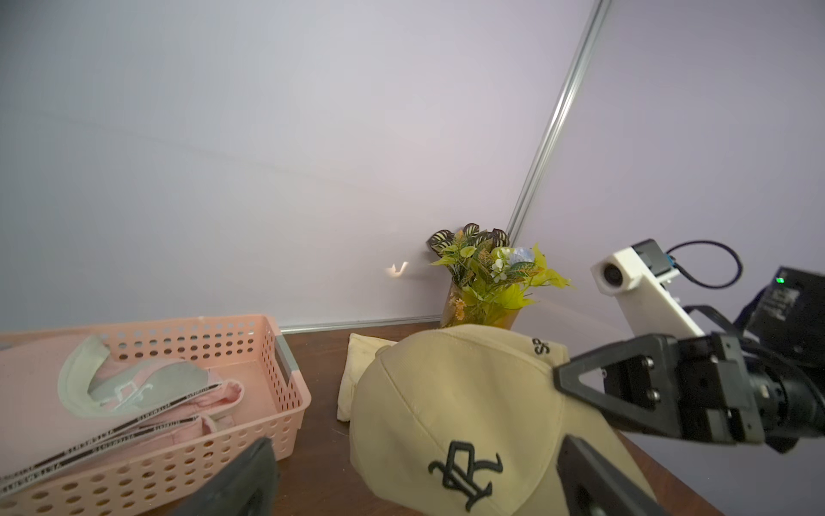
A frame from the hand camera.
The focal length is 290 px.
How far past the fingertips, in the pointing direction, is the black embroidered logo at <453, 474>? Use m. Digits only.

0.05

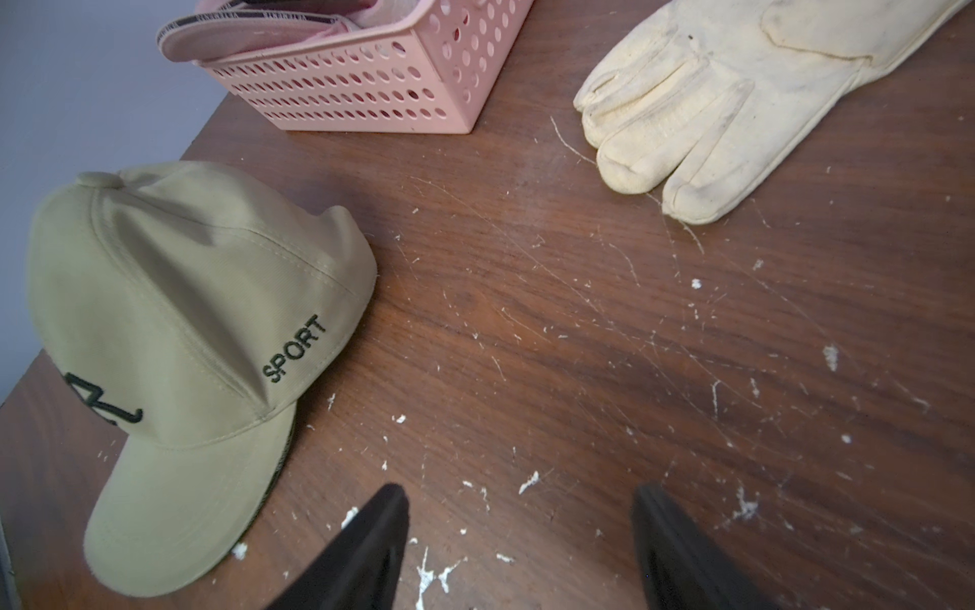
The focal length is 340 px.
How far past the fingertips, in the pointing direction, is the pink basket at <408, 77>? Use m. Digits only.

0.22

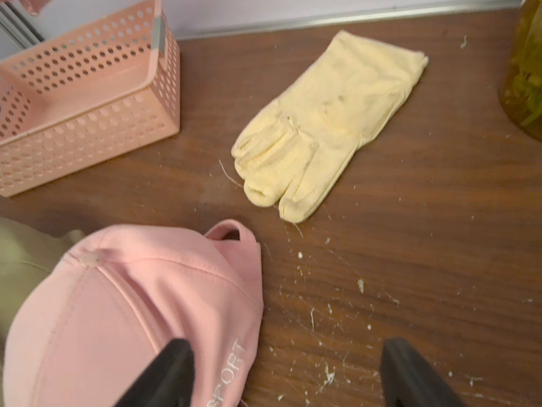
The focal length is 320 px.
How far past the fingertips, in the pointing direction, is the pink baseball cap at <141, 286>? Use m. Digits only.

0.10

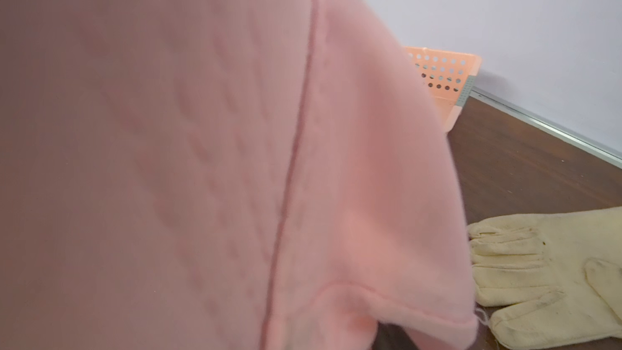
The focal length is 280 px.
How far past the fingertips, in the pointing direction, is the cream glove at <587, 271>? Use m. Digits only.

0.16

